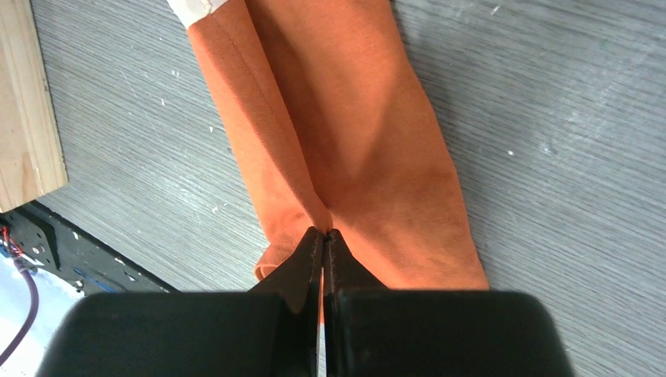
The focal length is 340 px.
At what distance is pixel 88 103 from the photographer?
0.731 feet

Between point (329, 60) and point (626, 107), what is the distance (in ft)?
0.335

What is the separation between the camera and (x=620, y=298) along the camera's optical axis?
139 millimetres

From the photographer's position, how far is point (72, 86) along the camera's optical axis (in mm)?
220

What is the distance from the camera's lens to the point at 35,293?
0.405 meters

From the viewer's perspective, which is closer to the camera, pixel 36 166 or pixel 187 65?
pixel 187 65

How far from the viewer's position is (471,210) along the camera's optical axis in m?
0.148

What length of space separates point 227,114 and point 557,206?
144 mm

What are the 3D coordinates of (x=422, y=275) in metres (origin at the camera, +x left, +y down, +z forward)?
(-0.045, 0.040, 0.165)

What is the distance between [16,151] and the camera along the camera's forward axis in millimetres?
233

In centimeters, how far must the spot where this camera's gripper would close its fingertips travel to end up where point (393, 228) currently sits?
3.3

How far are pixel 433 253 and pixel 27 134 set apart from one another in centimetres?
27.8

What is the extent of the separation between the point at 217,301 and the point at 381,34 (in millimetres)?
116

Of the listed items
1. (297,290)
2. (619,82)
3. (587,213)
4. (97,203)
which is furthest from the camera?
(97,203)

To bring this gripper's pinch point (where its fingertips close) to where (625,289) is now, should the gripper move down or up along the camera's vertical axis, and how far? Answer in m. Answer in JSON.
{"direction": "down", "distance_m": 0.021}

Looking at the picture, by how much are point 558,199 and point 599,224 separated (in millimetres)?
18

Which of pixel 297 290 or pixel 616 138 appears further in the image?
pixel 616 138

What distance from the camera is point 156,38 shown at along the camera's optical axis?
0.174 meters

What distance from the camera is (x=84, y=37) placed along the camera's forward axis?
195mm

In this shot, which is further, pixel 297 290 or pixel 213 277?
pixel 213 277

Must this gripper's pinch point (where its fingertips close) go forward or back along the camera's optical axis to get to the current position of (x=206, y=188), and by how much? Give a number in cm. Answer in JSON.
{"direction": "forward", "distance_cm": 6.5}

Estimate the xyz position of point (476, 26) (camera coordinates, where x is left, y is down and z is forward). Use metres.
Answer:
(-0.050, -0.057, 0.115)

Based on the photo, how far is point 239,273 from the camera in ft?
0.803

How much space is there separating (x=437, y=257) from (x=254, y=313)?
5.43 inches

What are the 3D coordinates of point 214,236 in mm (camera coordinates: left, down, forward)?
(80, 30, 235)

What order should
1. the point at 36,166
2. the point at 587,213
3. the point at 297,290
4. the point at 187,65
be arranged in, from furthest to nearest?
the point at 36,166, the point at 187,65, the point at 587,213, the point at 297,290

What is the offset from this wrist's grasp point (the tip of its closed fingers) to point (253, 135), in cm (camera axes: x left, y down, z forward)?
(3.1, -4.4, 0.4)
